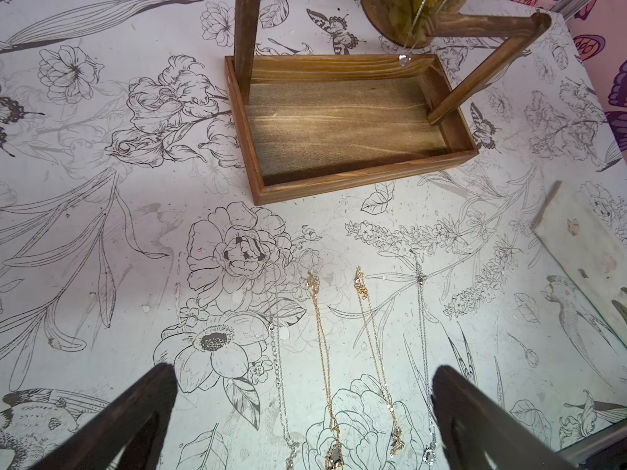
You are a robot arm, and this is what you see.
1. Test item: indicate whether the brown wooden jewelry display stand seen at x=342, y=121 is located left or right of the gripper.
Right.
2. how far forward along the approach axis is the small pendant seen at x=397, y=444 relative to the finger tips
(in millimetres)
83 millimetres.
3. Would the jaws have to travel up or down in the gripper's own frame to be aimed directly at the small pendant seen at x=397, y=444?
Down.
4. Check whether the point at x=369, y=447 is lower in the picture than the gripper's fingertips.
Yes.
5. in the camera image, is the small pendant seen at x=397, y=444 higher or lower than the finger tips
Lower.
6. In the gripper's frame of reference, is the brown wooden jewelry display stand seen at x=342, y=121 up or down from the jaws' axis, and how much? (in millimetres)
51 millimetres up.
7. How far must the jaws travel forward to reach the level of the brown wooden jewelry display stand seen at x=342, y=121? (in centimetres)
30.6 centimetres.
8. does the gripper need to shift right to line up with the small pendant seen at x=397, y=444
Yes.
